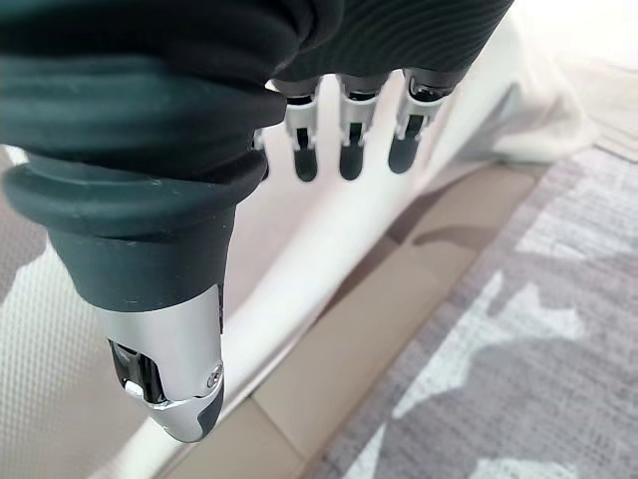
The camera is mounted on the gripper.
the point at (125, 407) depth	17.1 cm.
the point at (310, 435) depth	20.4 cm.
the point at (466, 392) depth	36.5 cm.
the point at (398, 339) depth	23.5 cm.
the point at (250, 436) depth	19.9 cm.
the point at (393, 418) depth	35.8 cm.
